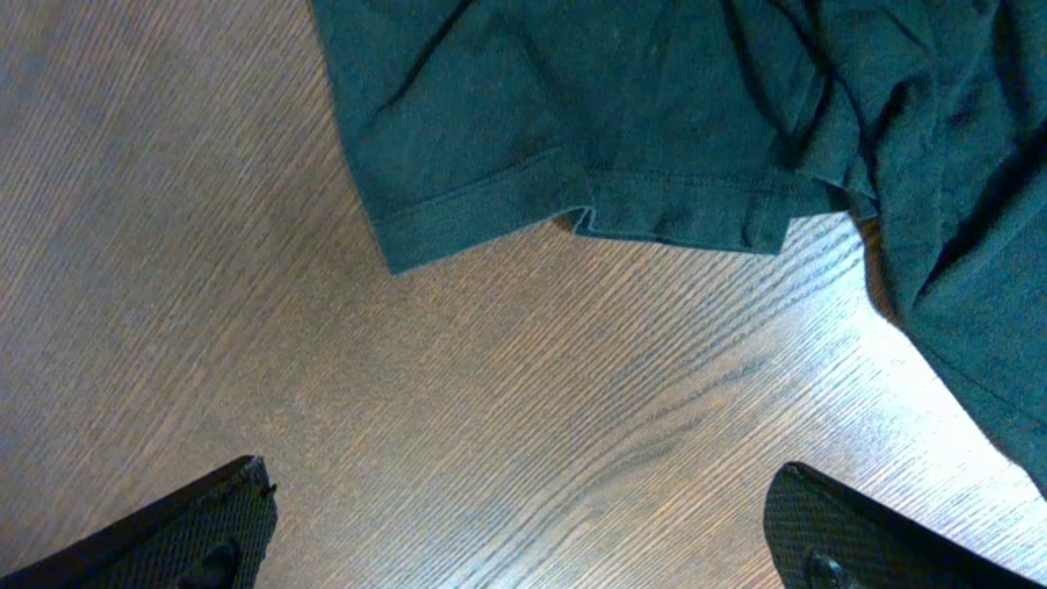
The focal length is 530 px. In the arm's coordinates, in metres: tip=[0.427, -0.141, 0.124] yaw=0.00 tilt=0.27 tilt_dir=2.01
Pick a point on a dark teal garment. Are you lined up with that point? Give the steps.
Dark teal garment: at (684, 121)
Going straight down, the gripper lands at: (556, 318)
Error right in the picture ≈ 0.047 m
Error up in the picture ≈ 0.078 m
Picture right, in the arm's axes = (cos(yaw), sin(yaw)) = (cos(0.00), sin(0.00)) = (1.000, 0.000)
Picture up, in the arm's axes = (-sin(yaw), cos(yaw)) = (0.000, 1.000)
Move = error right · picture right + error up · picture up = 0.047 · (1.000, 0.000) + 0.078 · (0.000, 1.000) = (0.047, 0.078) m
Goal = tip + move = (0.427, -0.141) + (0.047, 0.078) = (0.474, -0.063) m
Length of the move = √(0.047² + 0.078²) = 0.091 m
Lined up (within 0.02 m)? 0.091 ≥ 0.02, so no
